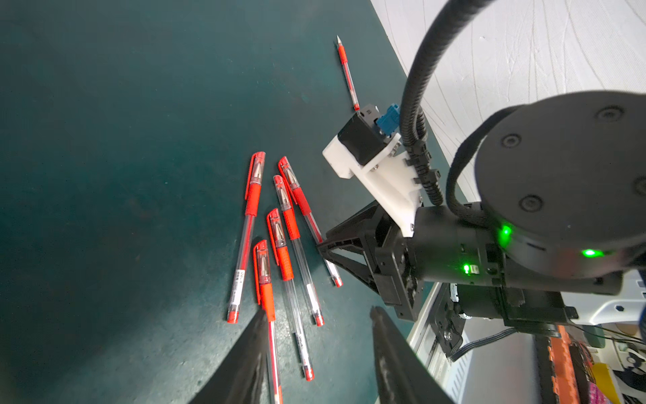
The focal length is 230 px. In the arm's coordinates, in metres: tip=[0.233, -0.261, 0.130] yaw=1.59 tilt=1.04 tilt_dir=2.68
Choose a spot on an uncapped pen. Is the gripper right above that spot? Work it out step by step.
Uncapped pen: pixel (348, 74)
Spot straight below the gripper: (232, 312)
Error right in the image ≈ 0.141 m
Error up in the image ≈ 0.332 m
Image right, in the arm's axes = (cos(yaw), sin(yaw)) = (cos(1.59), sin(1.59)) = (-0.019, 1.000)
Image up, in the arm's axes = (-sin(yaw), cos(yaw)) = (-1.000, -0.019)
Move = error right · image right + error up · image up = 0.141 · (-0.019, 1.000) + 0.332 · (-1.000, -0.019) = (-0.335, 0.135) m
Target = tip + move = (0.233, -0.261) + (-0.335, 0.135) = (-0.102, -0.126) m
Length of the move = √((-0.335)² + 0.135²) = 0.361 m
Lined up (within 0.02 m)? 0.361 ≥ 0.02, so no
